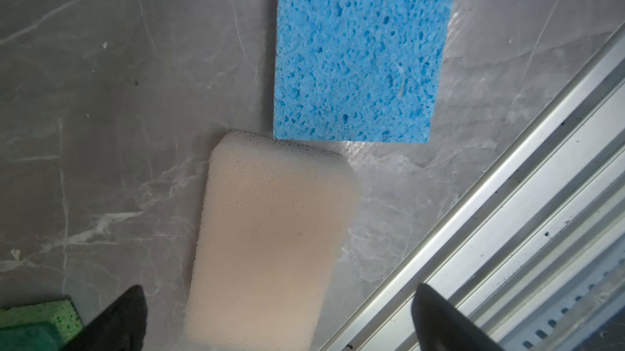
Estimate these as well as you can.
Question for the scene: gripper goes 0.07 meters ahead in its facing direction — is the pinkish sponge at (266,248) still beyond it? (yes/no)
no
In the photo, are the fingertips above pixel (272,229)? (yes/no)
no
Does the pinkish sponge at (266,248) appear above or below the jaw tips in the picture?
above
